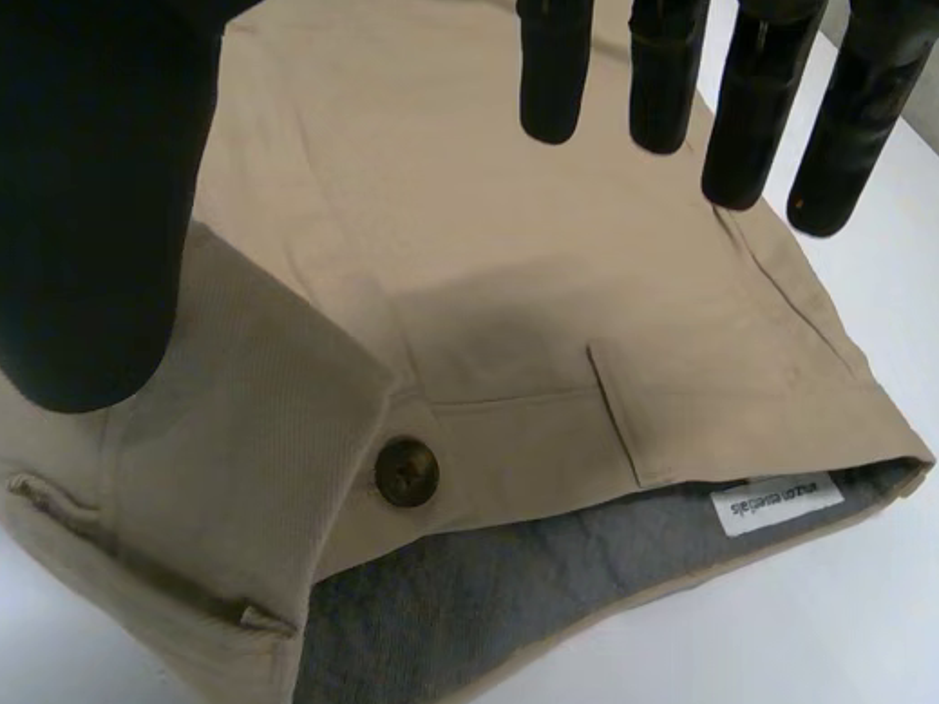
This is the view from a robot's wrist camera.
Q: For my lab report, what is the width of the brown button?
A: 1.8 cm
Q: Check which of the waistband and the white label is farther from the camera.
(A) the white label (B) the waistband
A: (A) the white label
Q: Estimate the real-world distance between the brown button located at (409, 471) and the white label located at (777, 502).
(A) 8.6 cm (B) 15.3 cm (C) 47.6 cm (D) 27.0 cm
A: (B) 15.3 cm
